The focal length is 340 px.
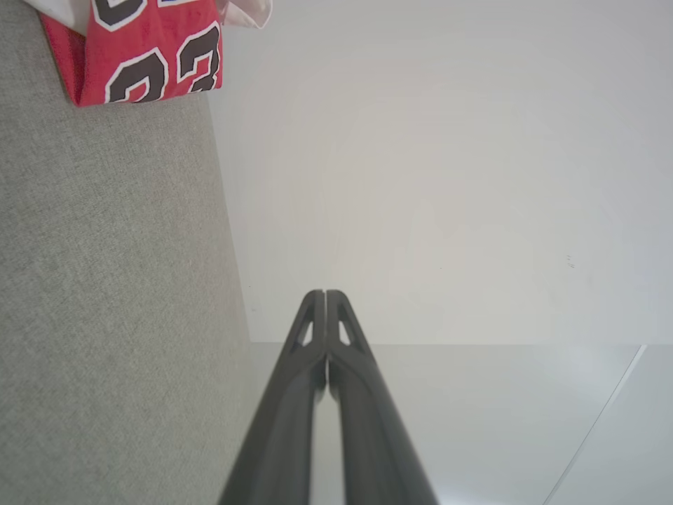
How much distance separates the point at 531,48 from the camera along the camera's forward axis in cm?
53.1

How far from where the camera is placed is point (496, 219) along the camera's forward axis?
67.4 cm

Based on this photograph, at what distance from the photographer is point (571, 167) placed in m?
0.616

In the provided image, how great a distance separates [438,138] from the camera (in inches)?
23.81

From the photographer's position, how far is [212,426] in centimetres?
33.1

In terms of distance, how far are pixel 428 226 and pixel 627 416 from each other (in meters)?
0.919

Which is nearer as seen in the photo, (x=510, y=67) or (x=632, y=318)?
(x=510, y=67)

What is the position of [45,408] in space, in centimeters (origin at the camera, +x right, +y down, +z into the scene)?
(-13.3, 7.1, 14.7)

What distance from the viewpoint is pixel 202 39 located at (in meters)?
0.206

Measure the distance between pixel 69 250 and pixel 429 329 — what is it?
0.769 meters

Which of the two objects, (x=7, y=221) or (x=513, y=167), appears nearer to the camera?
(x=7, y=221)

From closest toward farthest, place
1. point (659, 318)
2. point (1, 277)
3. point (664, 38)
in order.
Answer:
point (1, 277), point (664, 38), point (659, 318)

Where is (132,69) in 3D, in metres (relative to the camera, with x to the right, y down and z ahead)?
(-0.104, -0.094, 0.173)

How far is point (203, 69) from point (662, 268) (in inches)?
37.57

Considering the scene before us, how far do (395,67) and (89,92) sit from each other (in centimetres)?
49.8

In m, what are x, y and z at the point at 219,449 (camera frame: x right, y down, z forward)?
(-0.123, 0.210, 0.350)

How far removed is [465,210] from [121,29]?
2.043 feet

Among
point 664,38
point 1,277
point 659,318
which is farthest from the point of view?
point 659,318

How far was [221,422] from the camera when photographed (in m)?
0.354

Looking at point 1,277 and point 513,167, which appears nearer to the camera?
point 1,277

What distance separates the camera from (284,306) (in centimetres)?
78.8

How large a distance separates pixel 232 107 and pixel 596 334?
0.972 meters

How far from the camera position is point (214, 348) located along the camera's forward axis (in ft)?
1.118
